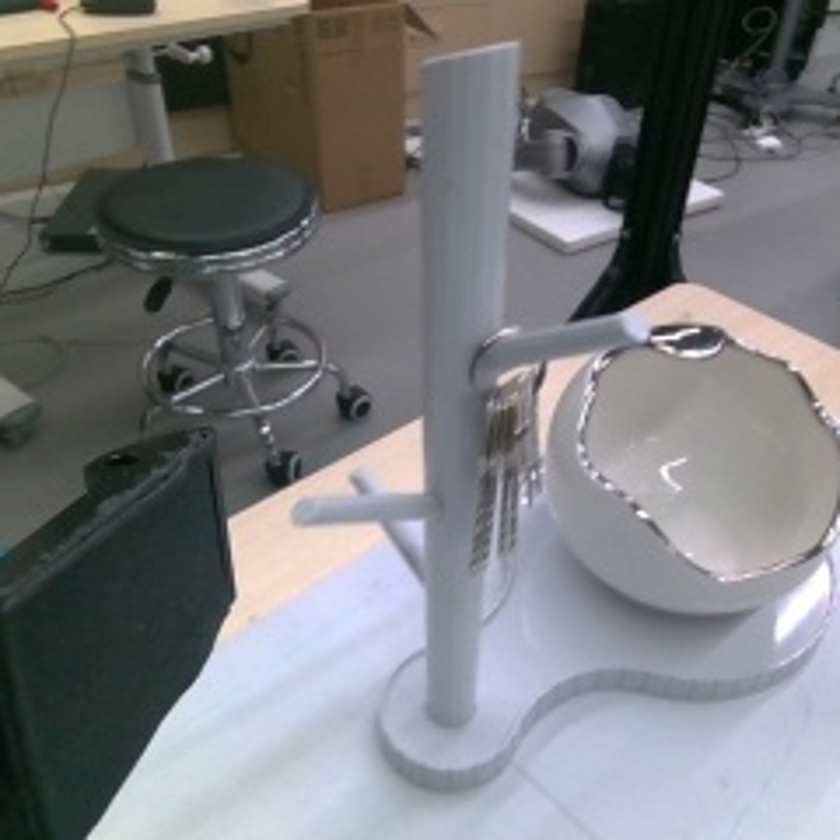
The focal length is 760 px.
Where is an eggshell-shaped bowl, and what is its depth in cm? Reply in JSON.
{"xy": [701, 463], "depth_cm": 38.7}
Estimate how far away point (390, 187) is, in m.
2.259
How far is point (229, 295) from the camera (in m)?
1.252
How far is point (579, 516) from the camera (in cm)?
32.2
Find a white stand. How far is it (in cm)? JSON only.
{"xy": [467, 351], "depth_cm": 18.7}
